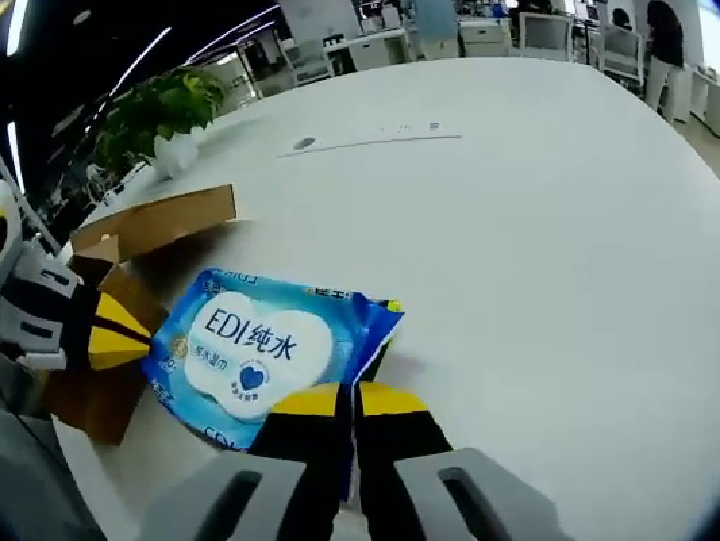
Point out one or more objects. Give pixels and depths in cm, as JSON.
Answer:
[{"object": "potted plant", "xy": [165, 108], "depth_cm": 47.9}, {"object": "box", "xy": [145, 230], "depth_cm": 19.3}]

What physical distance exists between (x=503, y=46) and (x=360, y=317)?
2907mm

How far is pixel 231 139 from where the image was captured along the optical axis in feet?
2.096

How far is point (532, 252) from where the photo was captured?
0.182 metres

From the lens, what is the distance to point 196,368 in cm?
15.0

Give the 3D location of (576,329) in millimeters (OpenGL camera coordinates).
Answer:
(134, -38, -137)

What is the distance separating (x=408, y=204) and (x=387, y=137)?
161mm

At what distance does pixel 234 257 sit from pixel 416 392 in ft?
0.740

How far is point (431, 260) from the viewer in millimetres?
205

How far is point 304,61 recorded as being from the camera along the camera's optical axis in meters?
2.543

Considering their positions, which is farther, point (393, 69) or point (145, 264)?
point (393, 69)

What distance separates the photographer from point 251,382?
136 mm

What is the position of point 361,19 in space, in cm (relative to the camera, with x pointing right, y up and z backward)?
(8.8, 472.5, -383.6)

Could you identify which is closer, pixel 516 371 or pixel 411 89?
pixel 516 371

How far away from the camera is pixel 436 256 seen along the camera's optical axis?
206 mm

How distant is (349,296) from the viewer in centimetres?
15.3

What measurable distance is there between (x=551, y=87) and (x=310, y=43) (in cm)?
312.7

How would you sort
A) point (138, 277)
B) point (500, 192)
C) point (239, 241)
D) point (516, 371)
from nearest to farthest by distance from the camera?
point (516, 371)
point (500, 192)
point (239, 241)
point (138, 277)
